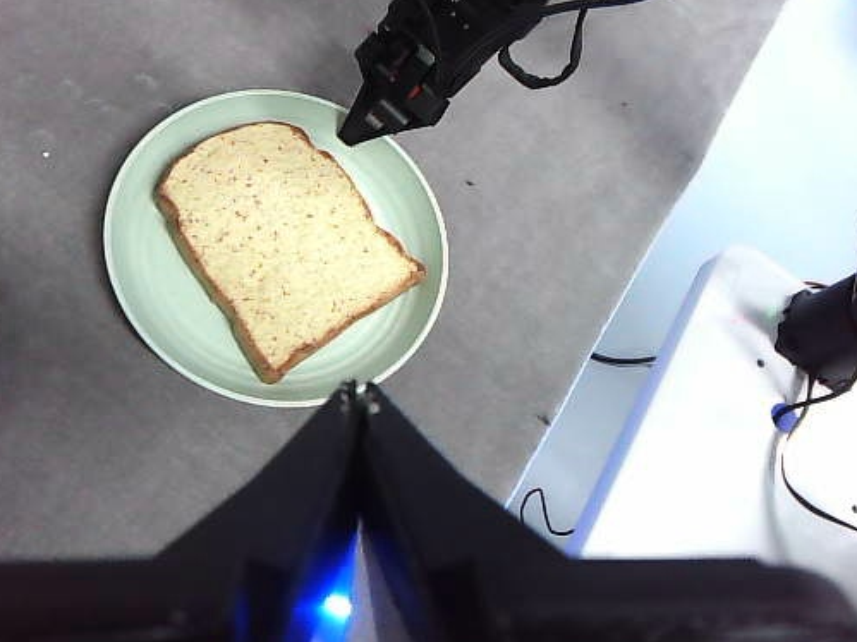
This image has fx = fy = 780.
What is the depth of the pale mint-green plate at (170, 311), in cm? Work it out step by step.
Actual span ~ 20.4 cm
Edge pixels: (128, 155), (420, 343)
Span in the image = sqrt((420 - 128)**2 + (343 - 155)**2) = 347 px
Distance = focal length * actual span / span in the image = 780 * 20.4 / 347 = 45.9 cm
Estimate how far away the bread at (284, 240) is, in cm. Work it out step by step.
Actual span ~ 14.2 cm
Edge pixels: (212, 138), (346, 327)
Span in the image = sqrt((346 - 212)**2 + (327 - 138)**2) = 232 px
Distance = focal length * actual span / span in the image = 780 * 14.2 / 232 = 47.7 cm
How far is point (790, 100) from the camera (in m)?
1.71
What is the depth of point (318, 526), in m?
0.09
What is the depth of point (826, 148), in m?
1.68
